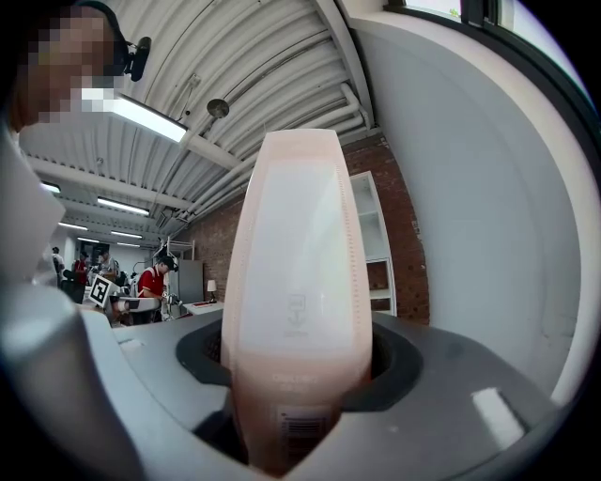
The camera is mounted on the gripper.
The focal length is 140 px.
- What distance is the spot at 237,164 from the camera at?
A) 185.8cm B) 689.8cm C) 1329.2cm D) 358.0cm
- A
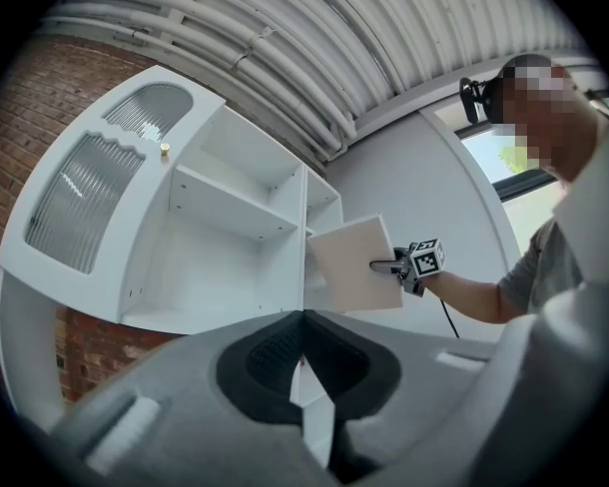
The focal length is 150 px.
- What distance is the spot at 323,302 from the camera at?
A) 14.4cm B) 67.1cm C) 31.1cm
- B
